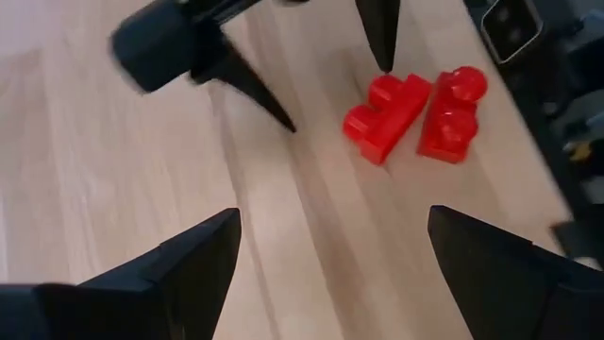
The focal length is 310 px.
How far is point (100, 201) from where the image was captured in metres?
0.24

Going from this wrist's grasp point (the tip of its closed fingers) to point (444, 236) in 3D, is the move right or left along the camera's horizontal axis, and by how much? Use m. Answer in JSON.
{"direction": "right", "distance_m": 0.035}

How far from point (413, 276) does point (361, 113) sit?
12.3cm

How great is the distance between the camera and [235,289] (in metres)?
0.22

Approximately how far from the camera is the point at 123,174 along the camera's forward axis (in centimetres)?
24.6

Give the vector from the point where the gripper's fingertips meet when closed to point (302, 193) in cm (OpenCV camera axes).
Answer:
(-1.2, -0.4, 12.5)

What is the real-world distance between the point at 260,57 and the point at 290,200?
12.6 cm

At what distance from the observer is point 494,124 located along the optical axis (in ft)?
0.78

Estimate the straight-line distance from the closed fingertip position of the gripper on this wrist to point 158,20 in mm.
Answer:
119

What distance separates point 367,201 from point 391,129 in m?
0.06

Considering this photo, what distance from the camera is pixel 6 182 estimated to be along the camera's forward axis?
25.0cm

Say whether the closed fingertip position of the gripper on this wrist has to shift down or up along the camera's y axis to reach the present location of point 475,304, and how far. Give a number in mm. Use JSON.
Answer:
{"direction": "down", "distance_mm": 17}

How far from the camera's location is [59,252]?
0.773ft

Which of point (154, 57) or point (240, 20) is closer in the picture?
point (154, 57)

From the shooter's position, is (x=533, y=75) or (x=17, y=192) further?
(x=17, y=192)

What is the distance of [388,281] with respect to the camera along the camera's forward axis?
21.8 cm

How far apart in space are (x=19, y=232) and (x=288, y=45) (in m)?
0.27

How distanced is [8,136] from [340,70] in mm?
288

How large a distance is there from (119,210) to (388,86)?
22.7 centimetres

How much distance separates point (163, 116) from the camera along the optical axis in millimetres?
254

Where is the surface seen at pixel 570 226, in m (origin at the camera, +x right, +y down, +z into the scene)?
(0.190, 0.038, 0.216)

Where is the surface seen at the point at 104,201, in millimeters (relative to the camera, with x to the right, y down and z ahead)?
(-160, 23, 242)

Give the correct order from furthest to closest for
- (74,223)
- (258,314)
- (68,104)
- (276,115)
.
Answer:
(68,104), (74,223), (258,314), (276,115)

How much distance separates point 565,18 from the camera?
0.20 m

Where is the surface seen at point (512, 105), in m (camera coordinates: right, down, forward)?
(0.165, -0.054, 0.240)

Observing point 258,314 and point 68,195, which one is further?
point 68,195

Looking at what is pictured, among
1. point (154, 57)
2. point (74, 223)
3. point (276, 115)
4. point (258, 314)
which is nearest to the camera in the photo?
point (154, 57)
